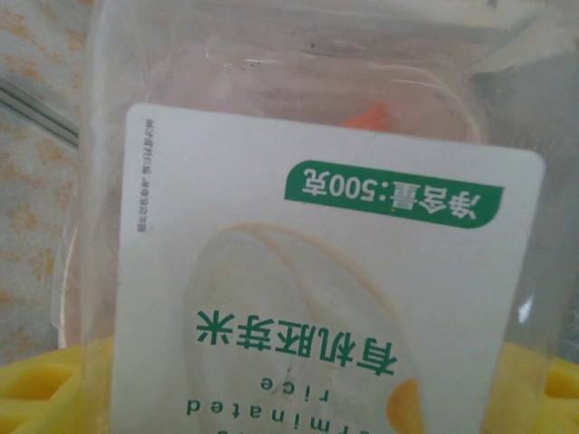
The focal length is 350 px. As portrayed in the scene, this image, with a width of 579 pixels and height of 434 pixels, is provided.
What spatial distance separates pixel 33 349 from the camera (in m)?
0.637

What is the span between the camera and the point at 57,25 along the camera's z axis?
48.8 cm

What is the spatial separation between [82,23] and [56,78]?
0.499 feet

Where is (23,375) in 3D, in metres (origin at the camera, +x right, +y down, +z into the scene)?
(-0.050, 0.030, 0.065)

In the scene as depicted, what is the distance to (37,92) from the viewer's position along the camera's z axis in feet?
2.053

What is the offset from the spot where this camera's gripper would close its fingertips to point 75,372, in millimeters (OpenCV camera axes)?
(-42, -4, -26)

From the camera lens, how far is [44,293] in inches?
26.08

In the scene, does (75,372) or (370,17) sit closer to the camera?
(75,372)

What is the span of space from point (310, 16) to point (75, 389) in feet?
0.676

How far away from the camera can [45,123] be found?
66.4cm

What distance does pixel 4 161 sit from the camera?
0.616 meters

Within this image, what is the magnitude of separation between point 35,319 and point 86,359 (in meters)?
0.736

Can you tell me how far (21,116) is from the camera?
635 millimetres

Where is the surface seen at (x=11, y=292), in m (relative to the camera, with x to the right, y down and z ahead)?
(-0.492, 0.137, 0.611)

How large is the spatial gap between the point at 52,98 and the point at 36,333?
0.432 meters

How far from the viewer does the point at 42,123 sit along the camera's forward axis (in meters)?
0.659

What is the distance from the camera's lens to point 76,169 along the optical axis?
2.428 feet

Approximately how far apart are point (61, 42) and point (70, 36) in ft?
0.073

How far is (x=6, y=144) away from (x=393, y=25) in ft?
2.322

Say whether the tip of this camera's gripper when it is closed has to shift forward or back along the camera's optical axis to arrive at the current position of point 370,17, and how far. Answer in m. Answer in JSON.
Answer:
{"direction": "forward", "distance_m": 0.102}

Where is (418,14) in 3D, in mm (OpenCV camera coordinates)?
(69, -110, 194)
